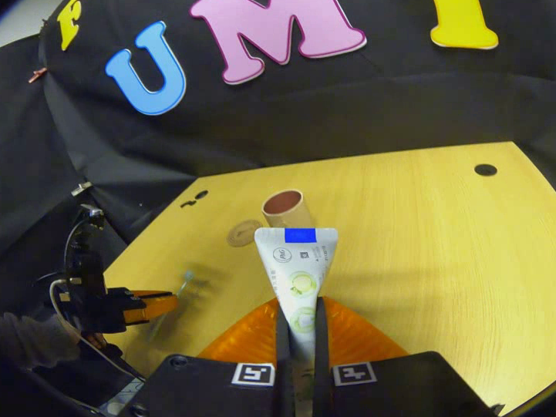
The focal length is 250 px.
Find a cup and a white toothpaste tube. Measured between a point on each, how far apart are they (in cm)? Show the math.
Cup: pixel (282, 219), depth: about 39.7 cm
White toothpaste tube: pixel (295, 250), depth: about 13.6 cm
Gap in the image plane: about 2.9 cm
Depth gap = 39.7 - 13.6 = 26.1 cm
Straight-line distance = sqrt(gap in the image plane^2 + depth gap^2) = sqrt(2.9^2 + 26.1^2) = 26.3 cm
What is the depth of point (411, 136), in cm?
57.7
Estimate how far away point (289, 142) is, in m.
0.68
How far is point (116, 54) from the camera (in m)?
0.50
